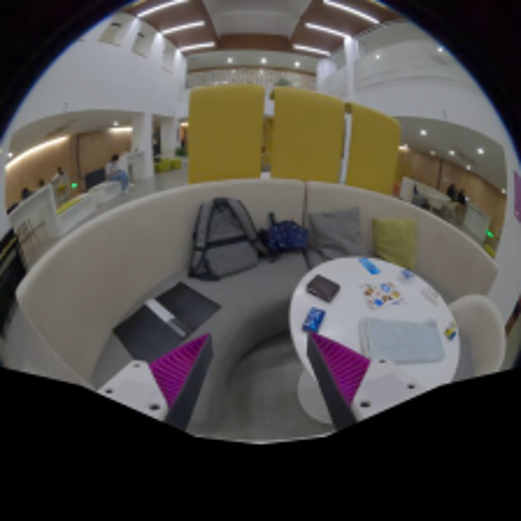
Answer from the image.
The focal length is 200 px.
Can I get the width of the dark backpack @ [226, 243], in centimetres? Edge to edge, the dark backpack @ [226, 243] spans 38 centimetres.
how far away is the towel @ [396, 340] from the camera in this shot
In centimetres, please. The towel @ [396, 340] sits 53 centimetres from the camera.
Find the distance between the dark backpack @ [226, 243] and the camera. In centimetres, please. The distance between the lens and the dark backpack @ [226, 243] is 120 centimetres.
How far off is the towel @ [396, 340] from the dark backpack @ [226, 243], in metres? Going straight from the dark backpack @ [226, 243] to the towel @ [396, 340] covers 1.01 metres.
